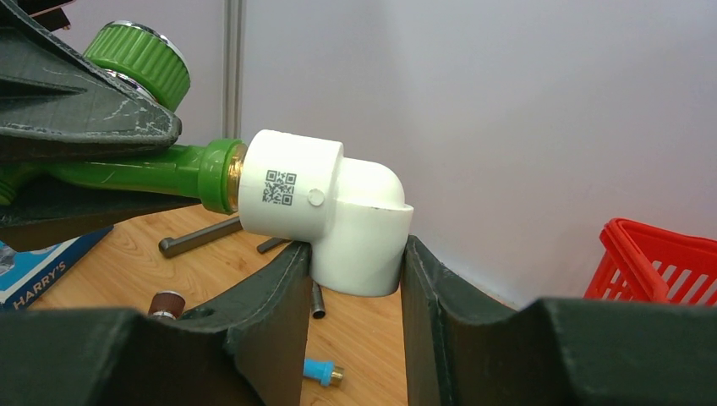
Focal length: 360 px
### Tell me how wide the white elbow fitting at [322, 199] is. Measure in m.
0.057 m

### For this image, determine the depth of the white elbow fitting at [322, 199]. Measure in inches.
4.4 in

